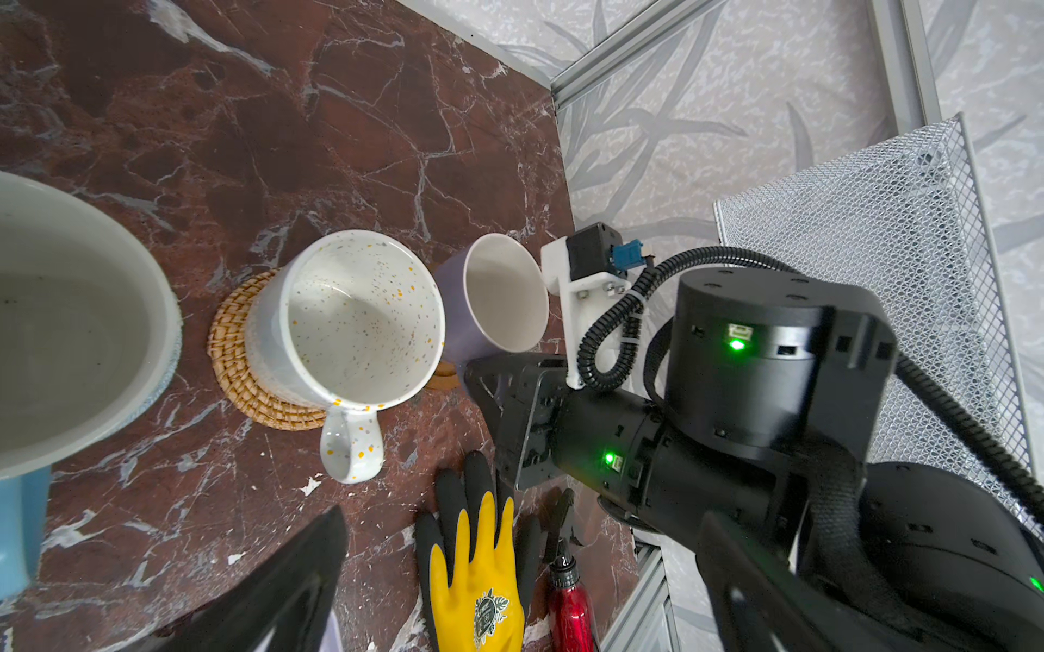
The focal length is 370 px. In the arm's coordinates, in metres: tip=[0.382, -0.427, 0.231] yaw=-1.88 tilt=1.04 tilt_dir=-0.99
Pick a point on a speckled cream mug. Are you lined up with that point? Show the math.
Speckled cream mug: at (362, 322)
Spot straight below the gripper: (267, 476)
Offset right in the image: about 0.040 m
Offset up in the image: about 0.099 m
Image right, in the arm's axes = (cos(yaw), sin(yaw)) = (cos(-1.88), sin(-1.88)) = (-0.304, -0.953)
Image up, in the arm's axes = (-sin(yaw), cos(yaw)) = (0.953, -0.304)
Move = offset right * image right + offset up * image up = 0.040 * (-0.304, -0.953) + 0.099 * (0.953, -0.304) = (0.082, -0.068) m
New position = tip + move = (0.382, -0.427) + (0.082, -0.068) = (0.464, -0.495) m
Length of the move = sqrt(0.082^2 + (-0.068)^2) = 0.107 m
Lined up (within 0.02 m)? 0.107 >= 0.02, so no
